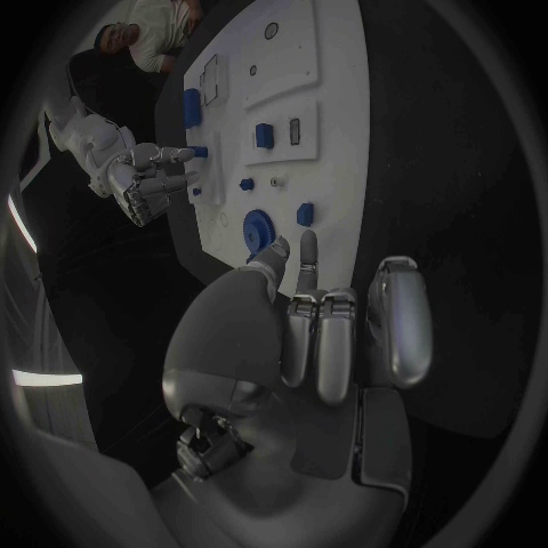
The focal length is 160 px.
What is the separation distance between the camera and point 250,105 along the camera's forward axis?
0.152m

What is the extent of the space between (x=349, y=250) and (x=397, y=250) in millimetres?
52

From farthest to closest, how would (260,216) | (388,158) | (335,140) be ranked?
(260,216) > (335,140) > (388,158)

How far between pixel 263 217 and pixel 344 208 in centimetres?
10.7

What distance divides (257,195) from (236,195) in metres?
0.048

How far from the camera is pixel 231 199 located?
0.249 metres

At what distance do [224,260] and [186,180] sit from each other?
0.154 m

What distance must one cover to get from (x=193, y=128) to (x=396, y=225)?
38.4cm

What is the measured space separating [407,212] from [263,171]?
174 mm

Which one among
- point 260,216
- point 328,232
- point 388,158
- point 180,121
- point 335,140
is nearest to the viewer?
point 388,158

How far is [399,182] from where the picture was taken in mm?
105

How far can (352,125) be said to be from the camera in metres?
0.108

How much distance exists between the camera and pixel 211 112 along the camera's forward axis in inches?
7.98

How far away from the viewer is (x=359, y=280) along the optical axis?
0.163 meters

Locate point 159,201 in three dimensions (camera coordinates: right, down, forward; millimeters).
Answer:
(-223, -112, 233)

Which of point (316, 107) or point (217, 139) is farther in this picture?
point (217, 139)

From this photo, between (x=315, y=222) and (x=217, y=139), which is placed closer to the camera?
(x=315, y=222)

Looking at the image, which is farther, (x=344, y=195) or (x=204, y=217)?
(x=204, y=217)

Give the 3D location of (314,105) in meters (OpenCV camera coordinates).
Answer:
(0.037, -0.132, 0.114)

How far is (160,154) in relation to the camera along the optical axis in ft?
0.636

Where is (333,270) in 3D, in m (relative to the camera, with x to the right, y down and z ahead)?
(0.068, -0.005, 0.177)

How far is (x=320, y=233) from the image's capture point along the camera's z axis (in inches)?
6.78

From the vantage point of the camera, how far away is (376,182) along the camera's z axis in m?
0.118
